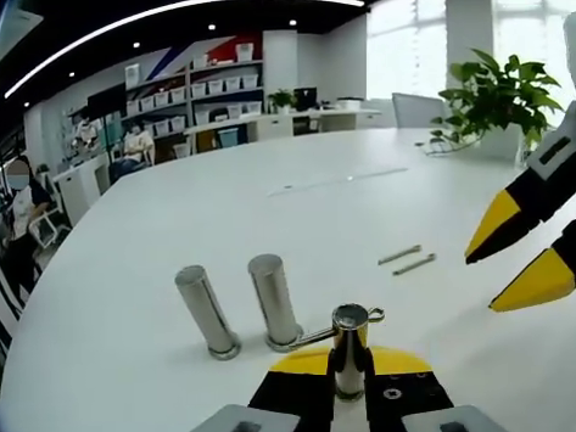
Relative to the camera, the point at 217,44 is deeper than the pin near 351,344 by 4311 mm.
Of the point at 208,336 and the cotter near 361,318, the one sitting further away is the point at 208,336.
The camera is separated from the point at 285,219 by 333 mm.
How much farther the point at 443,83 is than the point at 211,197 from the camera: 1971 mm.
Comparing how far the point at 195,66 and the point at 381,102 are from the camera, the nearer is the point at 381,102.
